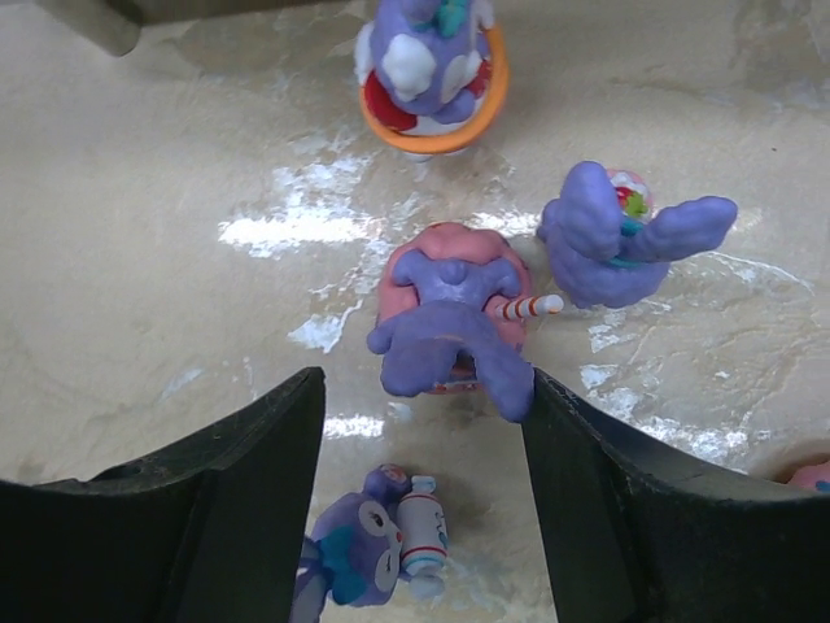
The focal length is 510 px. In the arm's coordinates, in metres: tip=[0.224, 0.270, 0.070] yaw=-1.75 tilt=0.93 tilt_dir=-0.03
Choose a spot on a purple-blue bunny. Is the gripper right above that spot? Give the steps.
Purple-blue bunny: at (610, 258)
Where the gripper would land: (420, 380)
Offset right in the picture ≈ 0.051 m
Offset up in the picture ≈ 0.033 m
Picture right, in the arm's axes = (cos(yaw), sin(yaw)) = (cos(-1.75), sin(-1.75)) = (-0.178, -0.984)
Picture up, in the arm's axes = (-sin(yaw), cos(yaw)) = (0.984, -0.178)
Move = offset right × picture right + offset up × picture up = 0.051 × (-0.178, -0.984) + 0.033 × (0.984, -0.178) = (0.023, -0.056) m
Goal = tip + move = (0.224, 0.270) + (0.023, -0.056) = (0.247, 0.214) m
Distance to move = √(0.023² + (-0.056)²) = 0.061 m
Lined up (within 0.02 m)? 0.061 ≥ 0.02, so no
